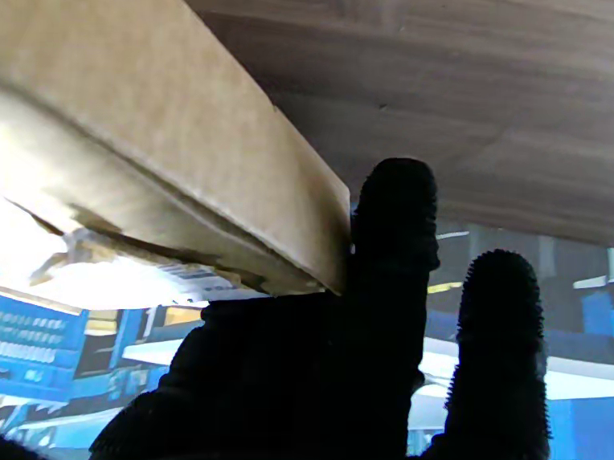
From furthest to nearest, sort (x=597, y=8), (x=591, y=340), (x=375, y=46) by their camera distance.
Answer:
(x=591, y=340)
(x=375, y=46)
(x=597, y=8)

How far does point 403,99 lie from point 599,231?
1.124 ft

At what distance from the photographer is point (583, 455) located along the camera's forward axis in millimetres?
510

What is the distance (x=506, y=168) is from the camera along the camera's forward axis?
0.407m

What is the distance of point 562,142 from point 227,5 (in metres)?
0.267

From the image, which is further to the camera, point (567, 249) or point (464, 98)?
point (567, 249)

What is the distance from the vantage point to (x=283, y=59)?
28.9cm

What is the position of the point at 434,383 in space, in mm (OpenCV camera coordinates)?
(133, 163, 495)

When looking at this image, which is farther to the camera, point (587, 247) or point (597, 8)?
point (587, 247)

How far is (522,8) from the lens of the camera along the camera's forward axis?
23.1 centimetres

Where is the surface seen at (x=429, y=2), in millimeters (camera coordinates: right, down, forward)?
(62, -117, 231)

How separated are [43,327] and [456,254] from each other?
50.0 centimetres

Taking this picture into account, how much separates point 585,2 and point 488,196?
266mm

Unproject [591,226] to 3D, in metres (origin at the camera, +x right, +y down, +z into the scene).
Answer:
(0.304, -0.004, 0.519)

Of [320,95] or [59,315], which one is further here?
[59,315]

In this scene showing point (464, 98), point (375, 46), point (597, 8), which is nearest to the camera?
point (597, 8)

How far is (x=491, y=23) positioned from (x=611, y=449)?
0.490 m

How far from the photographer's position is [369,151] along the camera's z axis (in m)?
0.405

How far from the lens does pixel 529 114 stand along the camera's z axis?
12.70 inches

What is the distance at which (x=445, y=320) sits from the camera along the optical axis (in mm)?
537

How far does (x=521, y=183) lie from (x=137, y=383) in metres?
0.436

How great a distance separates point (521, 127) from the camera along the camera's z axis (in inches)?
13.38

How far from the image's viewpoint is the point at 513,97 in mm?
306
